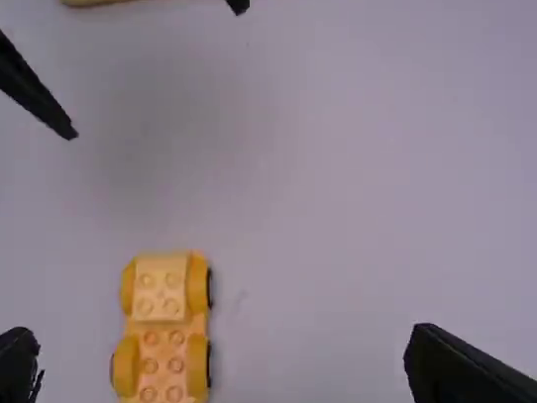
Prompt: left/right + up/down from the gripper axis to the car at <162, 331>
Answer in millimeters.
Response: left: 37mm; down: 101mm

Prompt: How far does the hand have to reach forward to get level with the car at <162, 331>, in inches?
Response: 4in

